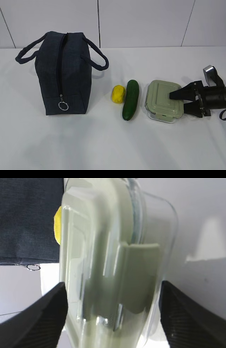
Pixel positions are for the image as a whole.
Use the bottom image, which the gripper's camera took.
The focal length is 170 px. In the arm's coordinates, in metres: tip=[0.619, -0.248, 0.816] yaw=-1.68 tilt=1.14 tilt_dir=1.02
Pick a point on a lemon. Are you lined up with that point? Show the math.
Lemon: pixel (57, 229)
Where the gripper would land if lowered straight down: (154, 287)
Offset right in the picture ≈ -0.162 m
Offset up in the picture ≈ 0.062 m
Picture right, in the arm's axes = (cos(yaw), sin(yaw)) = (cos(-1.68), sin(-1.68)) = (-0.109, -0.994)
Picture up, in the arm's axes = (-sin(yaw), cos(yaw)) = (0.994, -0.109)
Move = offset right × picture right + offset up × picture up = -0.162 × (-0.109, -0.994) + 0.062 × (0.994, -0.109) = (0.079, 0.154) m
Target = tip + move = (0.619, -0.248) + (0.079, 0.154) = (0.698, -0.094) m
Length of the move = √(0.079² + 0.154²) = 0.173 m
Lined up (within 0.02 m)? 0.173 ≥ 0.02, so no
